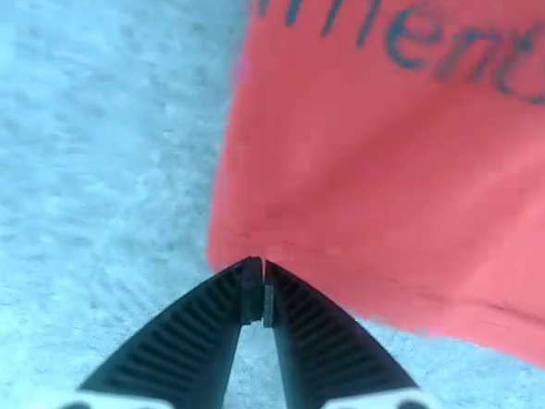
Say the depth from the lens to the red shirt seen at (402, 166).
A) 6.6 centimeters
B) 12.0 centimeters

B

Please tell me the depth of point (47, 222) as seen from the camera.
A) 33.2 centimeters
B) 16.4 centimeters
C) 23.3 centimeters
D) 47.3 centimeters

B

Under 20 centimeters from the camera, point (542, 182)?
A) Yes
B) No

A

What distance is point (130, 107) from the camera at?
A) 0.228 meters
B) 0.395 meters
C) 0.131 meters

C

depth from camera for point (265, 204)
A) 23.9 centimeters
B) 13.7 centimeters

B

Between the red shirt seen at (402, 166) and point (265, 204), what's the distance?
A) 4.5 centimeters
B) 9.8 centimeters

A

